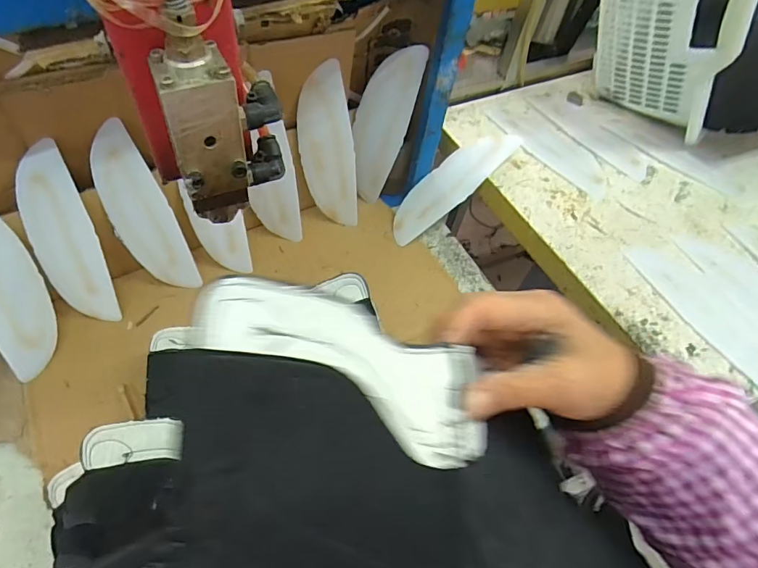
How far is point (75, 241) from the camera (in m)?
0.522
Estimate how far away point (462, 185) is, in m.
0.637
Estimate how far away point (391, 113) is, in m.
0.611
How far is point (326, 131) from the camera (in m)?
0.597
